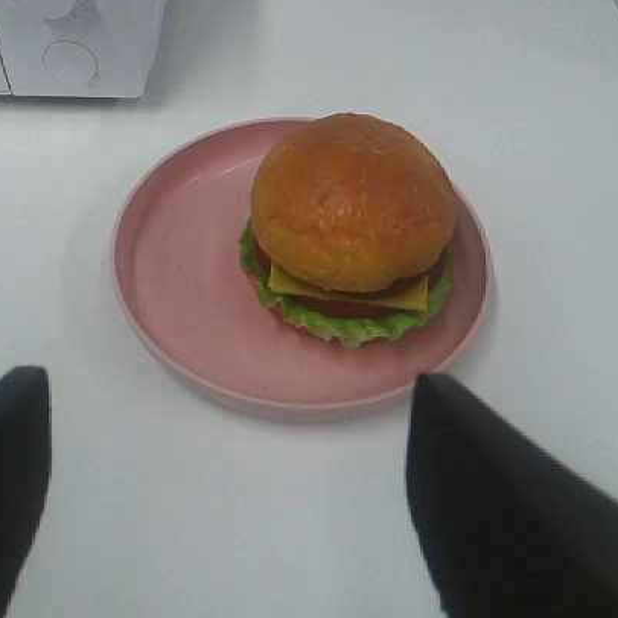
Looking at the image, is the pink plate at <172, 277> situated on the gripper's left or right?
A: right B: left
B
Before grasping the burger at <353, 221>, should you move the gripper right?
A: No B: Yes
B
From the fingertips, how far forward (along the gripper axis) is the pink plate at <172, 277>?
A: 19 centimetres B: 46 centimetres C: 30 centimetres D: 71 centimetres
C
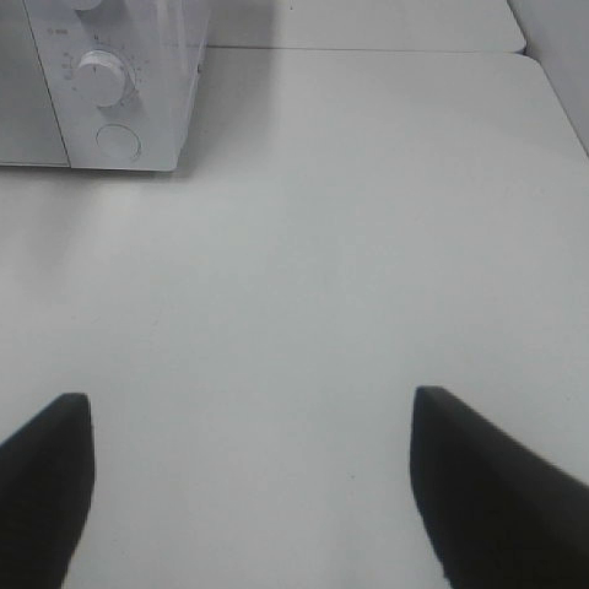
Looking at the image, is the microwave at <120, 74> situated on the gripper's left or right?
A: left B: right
A
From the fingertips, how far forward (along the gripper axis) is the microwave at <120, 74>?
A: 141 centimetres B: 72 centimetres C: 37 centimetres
C
